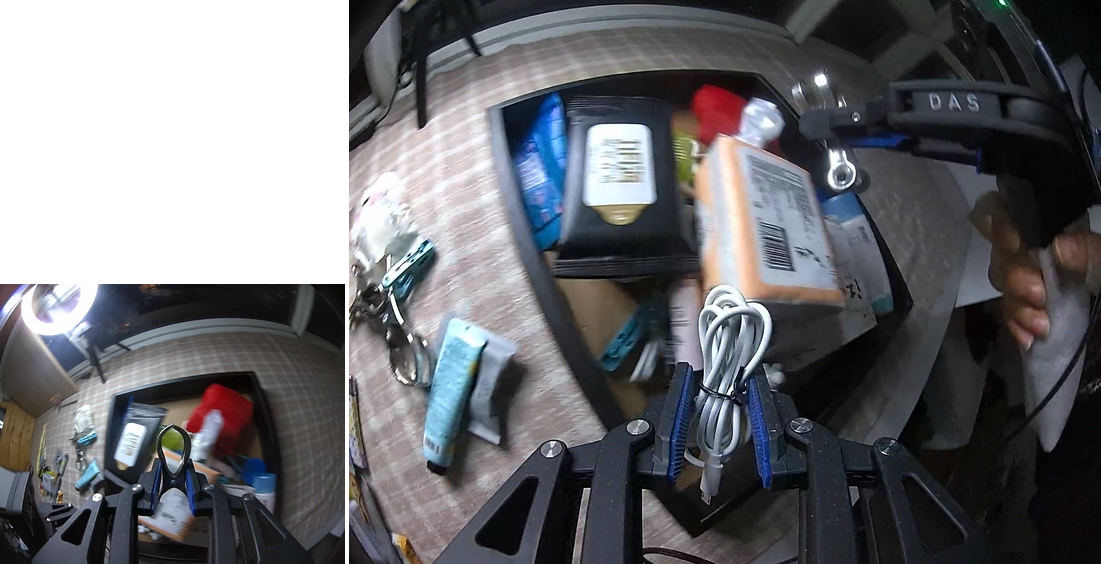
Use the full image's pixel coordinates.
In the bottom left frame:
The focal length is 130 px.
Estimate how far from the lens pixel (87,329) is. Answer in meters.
Looks like 0.224m.
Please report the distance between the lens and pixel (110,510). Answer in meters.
0.062m.
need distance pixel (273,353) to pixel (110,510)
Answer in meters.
Approximately 0.472m.
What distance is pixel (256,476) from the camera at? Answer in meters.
Close to 0.171m.
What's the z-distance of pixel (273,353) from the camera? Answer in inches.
The depth is 10.1in.
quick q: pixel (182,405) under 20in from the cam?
Yes
